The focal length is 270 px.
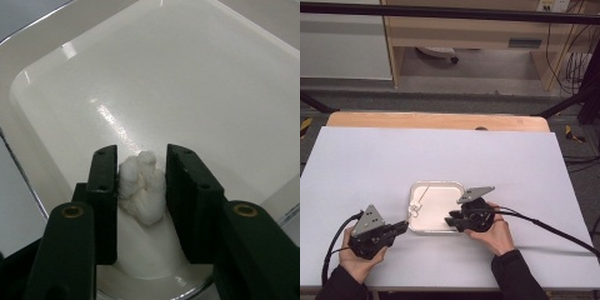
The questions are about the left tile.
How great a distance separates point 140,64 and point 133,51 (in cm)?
1.1

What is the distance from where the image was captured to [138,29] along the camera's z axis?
0.159m

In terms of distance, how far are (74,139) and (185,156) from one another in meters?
0.062

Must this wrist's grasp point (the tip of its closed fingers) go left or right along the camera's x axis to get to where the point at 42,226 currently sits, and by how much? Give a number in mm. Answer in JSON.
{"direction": "left", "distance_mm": 41}

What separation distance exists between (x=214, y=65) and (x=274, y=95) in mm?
32

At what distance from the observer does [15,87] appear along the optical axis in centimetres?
14.5

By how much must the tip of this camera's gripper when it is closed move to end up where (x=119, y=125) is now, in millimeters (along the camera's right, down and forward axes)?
(-11, -18, 17)

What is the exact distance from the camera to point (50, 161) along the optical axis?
0.122m

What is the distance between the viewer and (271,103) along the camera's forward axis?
130 mm

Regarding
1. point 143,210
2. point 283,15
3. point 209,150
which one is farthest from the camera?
point 283,15

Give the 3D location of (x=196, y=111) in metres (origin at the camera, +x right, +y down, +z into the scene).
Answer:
(0.021, -0.018, 0.130)

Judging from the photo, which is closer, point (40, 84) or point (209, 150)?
point (209, 150)

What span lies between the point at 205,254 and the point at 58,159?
0.263 feet

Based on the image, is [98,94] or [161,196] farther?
[98,94]

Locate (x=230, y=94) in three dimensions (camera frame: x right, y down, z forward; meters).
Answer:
(0.038, -0.026, 0.134)

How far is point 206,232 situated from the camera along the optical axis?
0.070m

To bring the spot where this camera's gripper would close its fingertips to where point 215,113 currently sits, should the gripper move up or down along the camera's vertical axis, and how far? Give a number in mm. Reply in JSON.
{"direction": "up", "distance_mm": 23}

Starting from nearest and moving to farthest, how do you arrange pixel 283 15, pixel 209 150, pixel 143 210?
pixel 143 210, pixel 209 150, pixel 283 15

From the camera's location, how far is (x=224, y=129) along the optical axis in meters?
0.125

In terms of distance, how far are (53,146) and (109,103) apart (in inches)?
1.39

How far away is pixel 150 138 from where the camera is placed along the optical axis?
12.5 cm

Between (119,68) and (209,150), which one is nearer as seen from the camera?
(209,150)

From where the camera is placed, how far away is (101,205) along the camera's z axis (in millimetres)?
63

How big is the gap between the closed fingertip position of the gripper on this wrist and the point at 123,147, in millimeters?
15

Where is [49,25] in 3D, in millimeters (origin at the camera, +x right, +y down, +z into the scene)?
(-57, -70, 147)

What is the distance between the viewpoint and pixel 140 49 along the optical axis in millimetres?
152
